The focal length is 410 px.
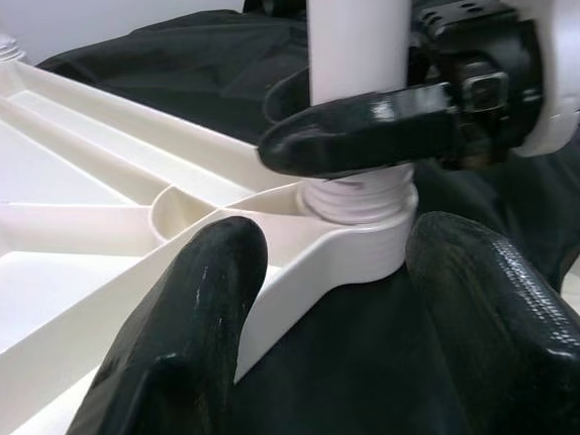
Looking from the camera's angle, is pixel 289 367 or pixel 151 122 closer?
pixel 289 367

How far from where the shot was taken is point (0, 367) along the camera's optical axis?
12.0cm

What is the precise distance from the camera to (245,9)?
629mm

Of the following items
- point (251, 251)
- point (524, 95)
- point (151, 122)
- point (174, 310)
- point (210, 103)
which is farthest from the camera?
point (210, 103)

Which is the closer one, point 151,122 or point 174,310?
point 174,310

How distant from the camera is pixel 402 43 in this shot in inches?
5.72

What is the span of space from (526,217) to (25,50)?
0.552 metres

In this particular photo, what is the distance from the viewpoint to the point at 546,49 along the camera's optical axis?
0.124 m

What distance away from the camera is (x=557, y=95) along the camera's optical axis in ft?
0.408

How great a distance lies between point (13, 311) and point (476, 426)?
0.594 ft

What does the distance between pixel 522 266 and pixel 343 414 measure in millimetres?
93

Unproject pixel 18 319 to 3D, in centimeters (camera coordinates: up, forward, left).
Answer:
(-4.2, 17.0, 11.0)

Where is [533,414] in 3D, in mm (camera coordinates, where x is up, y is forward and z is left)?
(-28, 58, -35)

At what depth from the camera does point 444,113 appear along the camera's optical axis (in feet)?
0.436

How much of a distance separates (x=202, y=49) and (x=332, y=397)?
404mm

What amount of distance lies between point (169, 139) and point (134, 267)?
12.6 cm

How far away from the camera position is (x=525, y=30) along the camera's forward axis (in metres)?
0.127

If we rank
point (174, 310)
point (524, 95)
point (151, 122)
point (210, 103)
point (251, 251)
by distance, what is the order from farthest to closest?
point (210, 103) → point (151, 122) → point (524, 95) → point (251, 251) → point (174, 310)

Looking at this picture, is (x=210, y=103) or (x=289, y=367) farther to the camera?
(x=210, y=103)

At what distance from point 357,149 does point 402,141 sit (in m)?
0.015

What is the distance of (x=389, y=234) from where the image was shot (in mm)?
174

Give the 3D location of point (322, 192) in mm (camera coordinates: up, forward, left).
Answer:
(11, 169, -14)

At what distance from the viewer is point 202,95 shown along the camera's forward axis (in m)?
0.381
